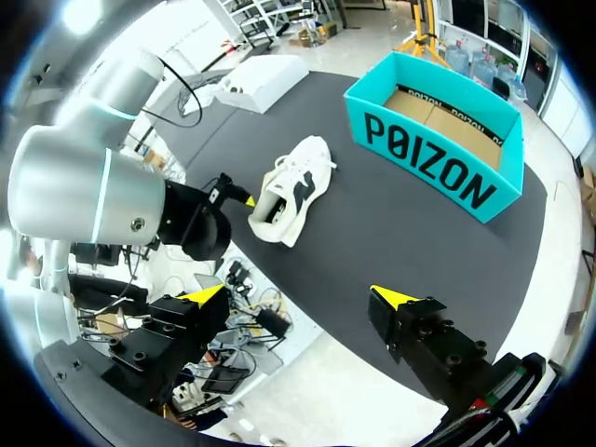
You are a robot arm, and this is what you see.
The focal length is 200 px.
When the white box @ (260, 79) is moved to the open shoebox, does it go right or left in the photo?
right
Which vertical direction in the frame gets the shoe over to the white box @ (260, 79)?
up
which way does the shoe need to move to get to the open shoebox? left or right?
right
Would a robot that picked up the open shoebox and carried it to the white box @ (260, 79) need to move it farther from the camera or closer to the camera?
farther
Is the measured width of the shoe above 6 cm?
yes
